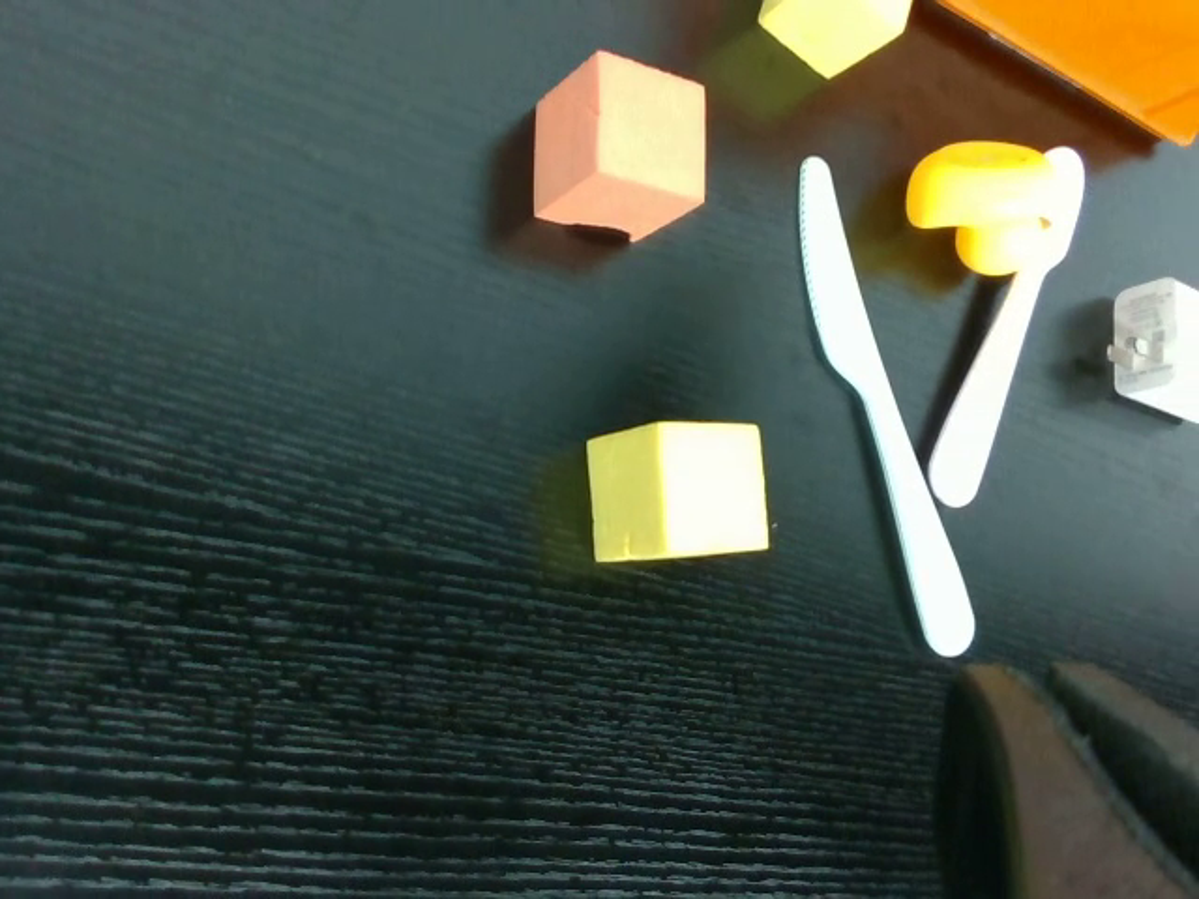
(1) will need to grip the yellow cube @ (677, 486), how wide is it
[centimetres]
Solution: Somewhere near 5.1 cm.
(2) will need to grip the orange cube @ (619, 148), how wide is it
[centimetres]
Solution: Somewhere near 5.2 cm.
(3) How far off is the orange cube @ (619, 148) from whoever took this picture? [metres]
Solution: Roughly 0.319 m from the viewpoint.
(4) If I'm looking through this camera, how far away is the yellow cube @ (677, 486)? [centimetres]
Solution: Close to 31.2 cm.
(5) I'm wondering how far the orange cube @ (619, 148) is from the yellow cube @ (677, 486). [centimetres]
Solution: My estimate is 9.7 cm.
